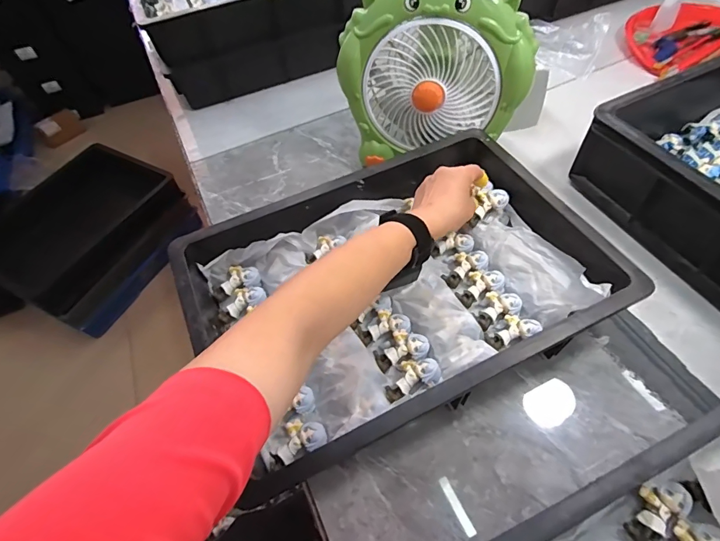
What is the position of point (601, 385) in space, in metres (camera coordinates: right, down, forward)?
(0.269, 0.128, 0.446)

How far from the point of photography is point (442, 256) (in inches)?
21.32

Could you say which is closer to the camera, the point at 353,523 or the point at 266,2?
the point at 353,523

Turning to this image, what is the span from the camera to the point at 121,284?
1748 mm

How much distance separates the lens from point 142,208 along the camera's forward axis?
1694mm

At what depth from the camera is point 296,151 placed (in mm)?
724

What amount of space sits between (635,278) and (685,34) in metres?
0.709

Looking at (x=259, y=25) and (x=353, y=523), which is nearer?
(x=353, y=523)

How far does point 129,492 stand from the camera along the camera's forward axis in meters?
0.205

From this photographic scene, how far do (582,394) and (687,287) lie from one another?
0.212m

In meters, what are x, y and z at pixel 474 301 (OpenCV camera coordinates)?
(0.143, 0.039, 0.497)

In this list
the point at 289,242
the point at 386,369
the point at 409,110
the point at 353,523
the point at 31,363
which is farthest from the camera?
the point at 31,363

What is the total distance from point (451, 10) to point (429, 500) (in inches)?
21.19

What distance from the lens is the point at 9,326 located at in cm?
159.0

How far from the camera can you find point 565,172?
0.635 metres

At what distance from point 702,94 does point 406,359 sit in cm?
67.1

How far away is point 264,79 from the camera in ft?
2.718

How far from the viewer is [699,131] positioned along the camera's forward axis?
2.033ft

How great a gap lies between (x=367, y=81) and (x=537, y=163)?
1.007 feet

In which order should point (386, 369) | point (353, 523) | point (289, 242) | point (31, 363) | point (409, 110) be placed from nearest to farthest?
1. point (353, 523)
2. point (386, 369)
3. point (289, 242)
4. point (409, 110)
5. point (31, 363)

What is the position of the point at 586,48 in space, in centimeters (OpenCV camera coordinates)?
(44.9, -44.0, 79.4)

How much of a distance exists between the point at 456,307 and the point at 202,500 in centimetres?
33.5

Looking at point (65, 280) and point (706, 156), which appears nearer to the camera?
point (706, 156)
